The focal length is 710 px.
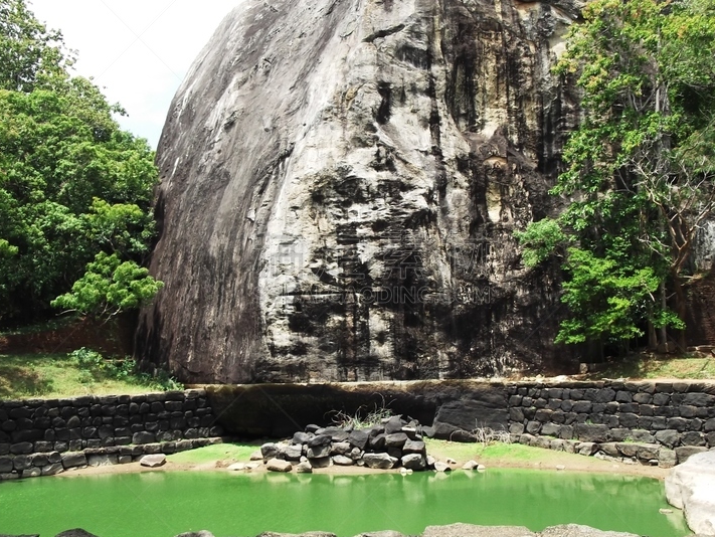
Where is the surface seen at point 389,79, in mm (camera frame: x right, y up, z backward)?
(771, 4507, -16995)

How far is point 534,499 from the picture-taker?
10.1m

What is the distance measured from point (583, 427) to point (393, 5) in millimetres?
11041

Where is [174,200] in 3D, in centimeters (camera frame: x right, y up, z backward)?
(-521, 193, -2036)

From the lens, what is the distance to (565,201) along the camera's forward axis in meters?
17.6

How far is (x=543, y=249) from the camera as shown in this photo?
52.9 ft

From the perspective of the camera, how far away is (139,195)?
821 inches

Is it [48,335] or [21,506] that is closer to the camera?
[21,506]

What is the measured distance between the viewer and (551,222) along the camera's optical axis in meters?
16.3

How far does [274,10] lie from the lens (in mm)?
21751

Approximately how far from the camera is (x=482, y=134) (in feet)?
58.1

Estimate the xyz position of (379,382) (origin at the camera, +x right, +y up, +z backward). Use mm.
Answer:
(468, -2403, -14967)

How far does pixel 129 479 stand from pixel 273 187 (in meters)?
7.18

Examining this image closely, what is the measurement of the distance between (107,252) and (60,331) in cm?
252

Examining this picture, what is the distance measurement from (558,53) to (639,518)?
13.5 meters

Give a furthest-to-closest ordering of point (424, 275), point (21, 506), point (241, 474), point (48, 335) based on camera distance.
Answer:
point (48, 335)
point (424, 275)
point (241, 474)
point (21, 506)

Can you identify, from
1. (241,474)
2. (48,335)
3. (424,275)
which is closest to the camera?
(241,474)

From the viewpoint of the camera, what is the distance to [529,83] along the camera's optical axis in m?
18.4

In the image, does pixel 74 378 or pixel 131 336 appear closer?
pixel 74 378

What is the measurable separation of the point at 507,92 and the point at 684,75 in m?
4.23

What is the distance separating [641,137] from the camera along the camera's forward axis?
609 inches

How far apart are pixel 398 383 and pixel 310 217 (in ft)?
13.6

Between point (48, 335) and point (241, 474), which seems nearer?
point (241, 474)
